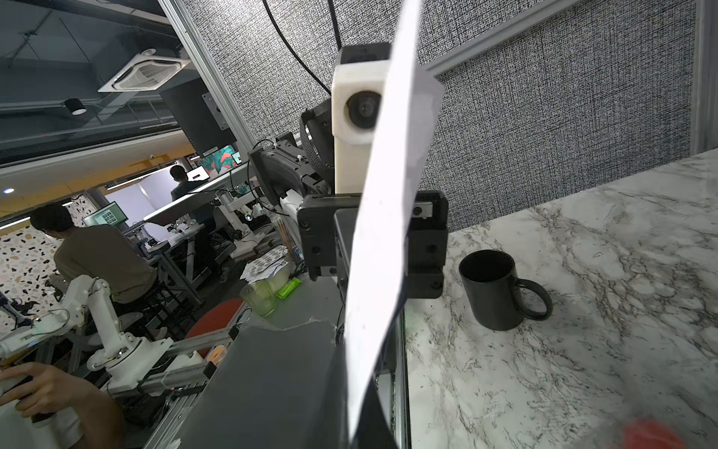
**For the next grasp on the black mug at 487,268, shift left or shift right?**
Right

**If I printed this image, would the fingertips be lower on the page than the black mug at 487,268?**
Yes

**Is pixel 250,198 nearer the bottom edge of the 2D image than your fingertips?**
No

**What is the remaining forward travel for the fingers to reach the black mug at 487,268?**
31.4 cm

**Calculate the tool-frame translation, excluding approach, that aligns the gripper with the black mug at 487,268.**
Right by 25.1 cm; down by 19.7 cm

